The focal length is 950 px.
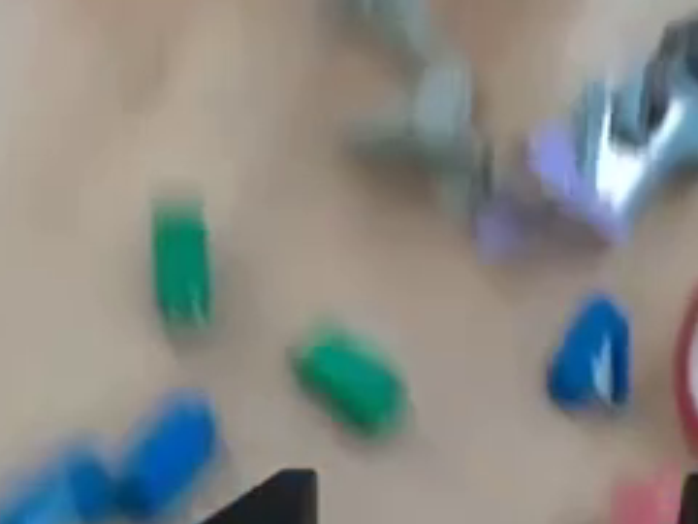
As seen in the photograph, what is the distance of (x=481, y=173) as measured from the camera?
0.351m

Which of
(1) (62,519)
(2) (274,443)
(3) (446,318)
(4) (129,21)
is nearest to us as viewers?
(1) (62,519)

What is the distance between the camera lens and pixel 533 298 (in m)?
0.344

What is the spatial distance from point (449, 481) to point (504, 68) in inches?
6.95

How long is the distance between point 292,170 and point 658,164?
139 millimetres

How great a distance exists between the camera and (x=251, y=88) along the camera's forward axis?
369 millimetres

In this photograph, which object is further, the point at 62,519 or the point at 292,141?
the point at 292,141

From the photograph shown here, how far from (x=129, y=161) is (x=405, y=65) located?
0.378 feet

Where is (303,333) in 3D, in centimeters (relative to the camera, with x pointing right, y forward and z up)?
(-1.5, 32.5, -2.5)

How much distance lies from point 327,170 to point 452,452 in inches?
4.55

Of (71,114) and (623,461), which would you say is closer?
(623,461)

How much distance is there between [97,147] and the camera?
1.143 ft

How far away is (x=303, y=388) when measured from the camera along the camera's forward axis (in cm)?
31.5

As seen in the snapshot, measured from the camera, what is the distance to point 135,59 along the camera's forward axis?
1.208 ft

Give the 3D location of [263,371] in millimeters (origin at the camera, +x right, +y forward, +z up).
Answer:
(-28, 316, -37)

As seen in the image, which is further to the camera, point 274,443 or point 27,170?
point 27,170

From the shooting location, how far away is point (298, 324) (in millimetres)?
326

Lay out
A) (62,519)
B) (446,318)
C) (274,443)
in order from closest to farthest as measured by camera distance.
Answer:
(62,519)
(274,443)
(446,318)

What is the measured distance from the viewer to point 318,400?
31.4cm

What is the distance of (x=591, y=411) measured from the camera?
32.5 centimetres

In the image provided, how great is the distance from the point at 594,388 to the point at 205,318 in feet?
0.436

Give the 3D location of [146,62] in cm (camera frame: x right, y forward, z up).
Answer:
(-7.4, 36.8, 7.3)

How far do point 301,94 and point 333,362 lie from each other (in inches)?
4.64
